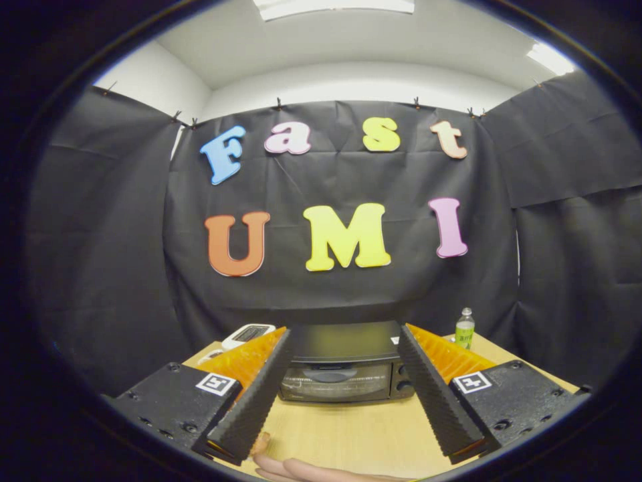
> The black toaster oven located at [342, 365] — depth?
35.7 cm
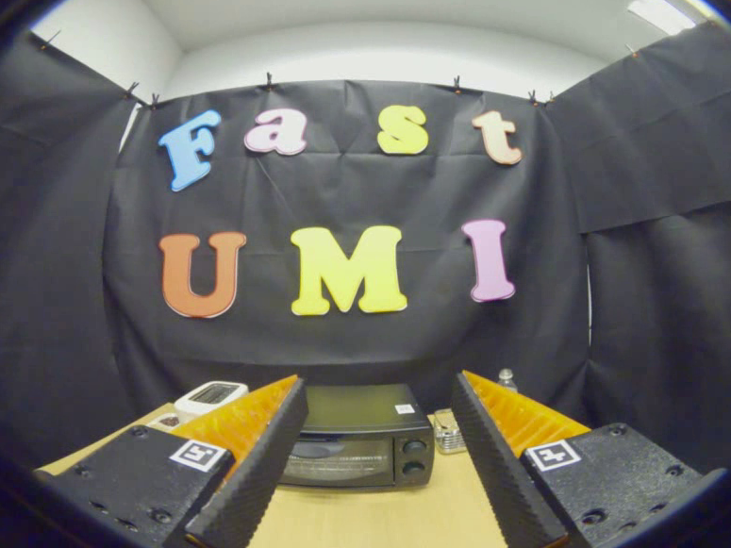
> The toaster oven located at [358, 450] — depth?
39.6 cm
